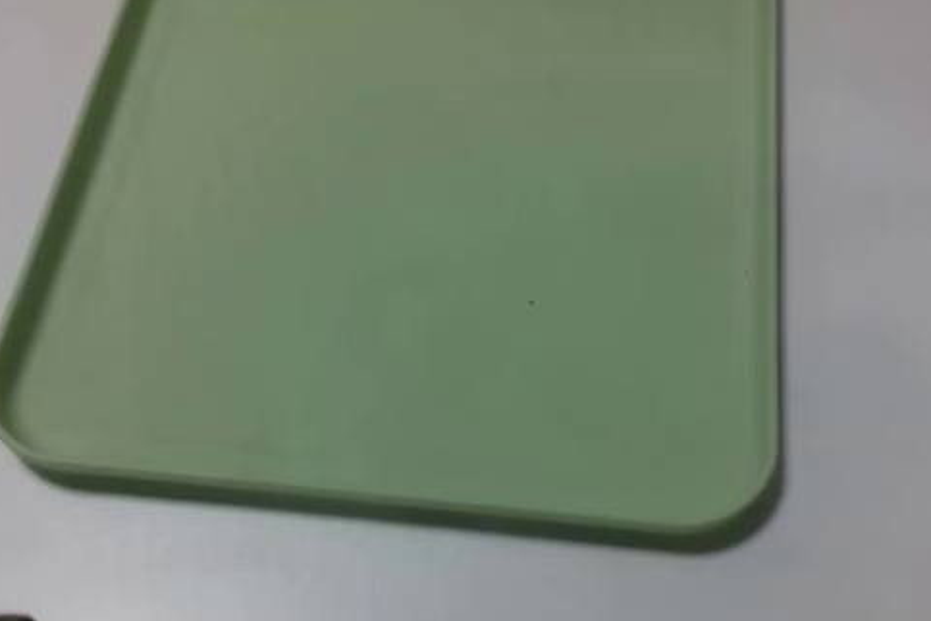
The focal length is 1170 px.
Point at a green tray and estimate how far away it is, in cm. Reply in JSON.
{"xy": [444, 218], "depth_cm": 43.8}
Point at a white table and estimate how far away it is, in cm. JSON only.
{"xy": [904, 218], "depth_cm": 43.9}
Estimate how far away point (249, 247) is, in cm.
43.2
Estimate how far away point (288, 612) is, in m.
0.362
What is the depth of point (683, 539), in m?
0.374
